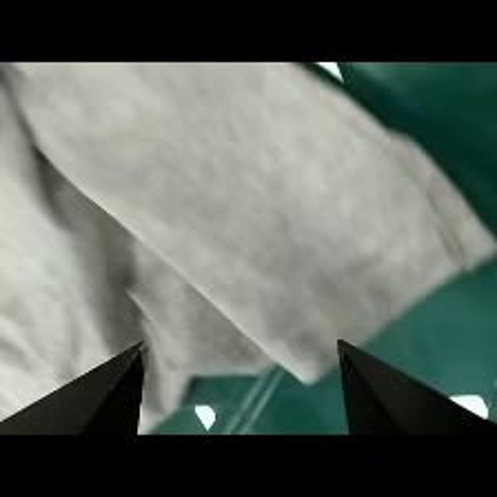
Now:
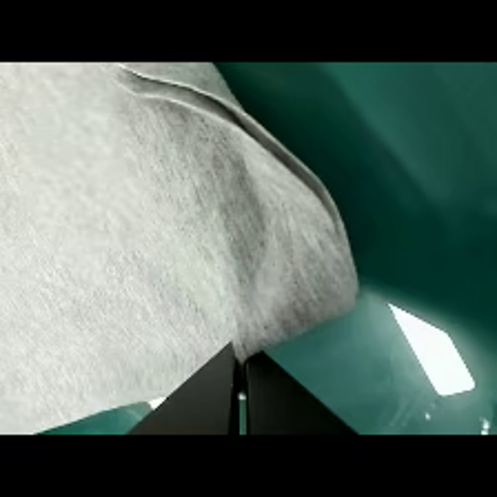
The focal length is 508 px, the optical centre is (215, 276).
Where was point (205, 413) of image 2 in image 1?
on the gripper
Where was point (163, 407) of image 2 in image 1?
on the gripper
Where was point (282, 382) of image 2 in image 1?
on the gripper
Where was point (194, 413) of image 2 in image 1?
on the gripper
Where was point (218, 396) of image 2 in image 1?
on the gripper
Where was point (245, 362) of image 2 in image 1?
on the gripper
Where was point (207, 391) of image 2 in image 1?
on the gripper
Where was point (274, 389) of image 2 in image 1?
on the gripper
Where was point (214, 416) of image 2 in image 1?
on the gripper
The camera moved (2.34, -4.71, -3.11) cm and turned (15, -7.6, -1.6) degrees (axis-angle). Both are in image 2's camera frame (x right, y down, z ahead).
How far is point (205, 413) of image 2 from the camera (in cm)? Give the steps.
In image 1: it moves with the camera, so can't triangulate
Estimated depth ≈ 11.4 cm
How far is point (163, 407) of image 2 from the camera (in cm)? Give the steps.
In image 1: it moves with the camera, so can't triangulate
Estimated depth ≈ 11.7 cm
